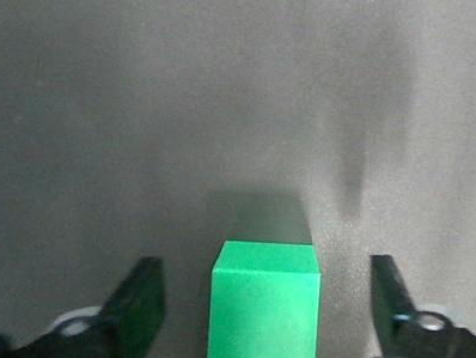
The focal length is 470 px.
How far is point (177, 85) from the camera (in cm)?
16.9
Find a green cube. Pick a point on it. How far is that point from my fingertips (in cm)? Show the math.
Where the fingertips would meet: pixel (267, 295), depth ≈ 16.4 cm
Green cube: pixel (264, 283), depth ≈ 13.1 cm
Ahead = object depth - fingertip depth = 13.1 - 16.4 = -3.3 cm
Right of the fingertips ≈ 0.1 cm
Down from the fingertips ≈ -1.6 cm
Total distance = √(ahead² + right² + down²) = √((-3.3)² + 0.1² + (-1.6)²) = 3.7 cm
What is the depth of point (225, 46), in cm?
16.7
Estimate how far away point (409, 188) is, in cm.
18.0
